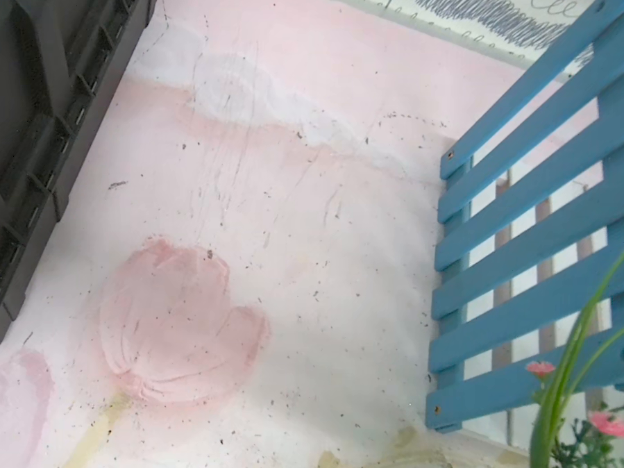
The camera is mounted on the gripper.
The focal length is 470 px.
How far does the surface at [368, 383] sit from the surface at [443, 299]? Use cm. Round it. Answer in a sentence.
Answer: From the surface at [443, 299] to the surface at [368, 383] it is 8 cm.
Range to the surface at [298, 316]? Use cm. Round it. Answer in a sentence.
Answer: The scene depth at the surface at [298, 316] is 33 cm.
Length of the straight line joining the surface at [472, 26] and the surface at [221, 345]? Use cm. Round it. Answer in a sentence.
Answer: The real-world distance between the surface at [472, 26] and the surface at [221, 345] is approximately 40 cm.
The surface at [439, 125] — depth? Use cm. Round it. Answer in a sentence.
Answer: The distance from the camera to the surface at [439, 125] is 45 cm.
